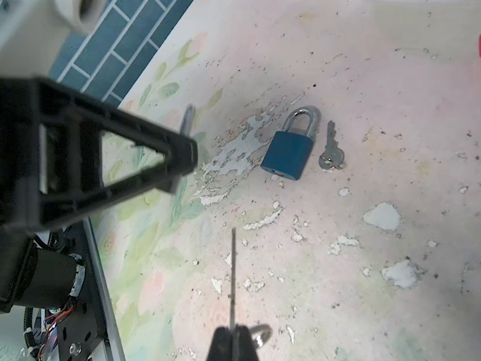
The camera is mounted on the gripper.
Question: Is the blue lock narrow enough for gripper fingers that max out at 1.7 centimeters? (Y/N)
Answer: N.

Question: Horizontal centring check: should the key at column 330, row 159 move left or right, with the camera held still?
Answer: Left.

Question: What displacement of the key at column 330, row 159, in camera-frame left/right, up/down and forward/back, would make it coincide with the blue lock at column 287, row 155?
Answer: 3.2 centimeters to the left / 0.3 centimeters up / 1.3 centimeters forward.

